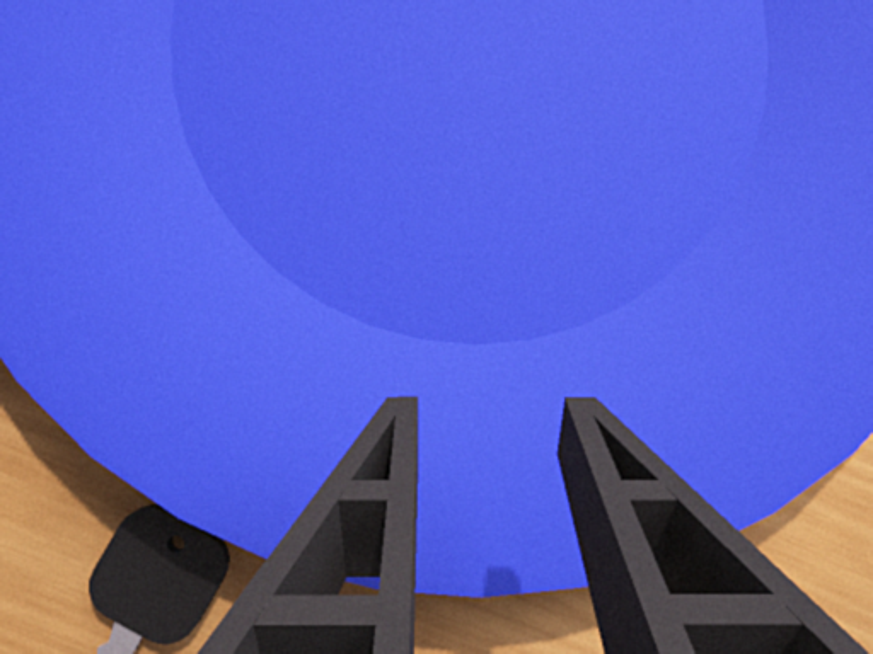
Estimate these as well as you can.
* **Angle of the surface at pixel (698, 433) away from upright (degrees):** 77
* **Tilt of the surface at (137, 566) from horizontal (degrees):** 0
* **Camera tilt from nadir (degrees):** 4
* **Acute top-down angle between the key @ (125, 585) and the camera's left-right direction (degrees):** 61
